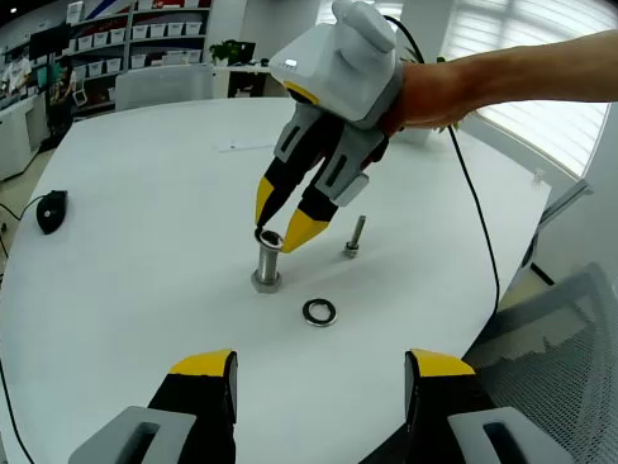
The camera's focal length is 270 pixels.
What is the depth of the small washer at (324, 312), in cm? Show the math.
Actual span ≈ 3.5 cm
Endpoints: (303, 312), (336, 312)
Apparent span = 336 - 303 = 33 px
Depth = focal length * actual span / apparent span = 270 * 3.5 / 33 = 28.6 cm
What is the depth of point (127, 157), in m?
0.477
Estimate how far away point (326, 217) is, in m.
0.221
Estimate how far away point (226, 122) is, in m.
0.738
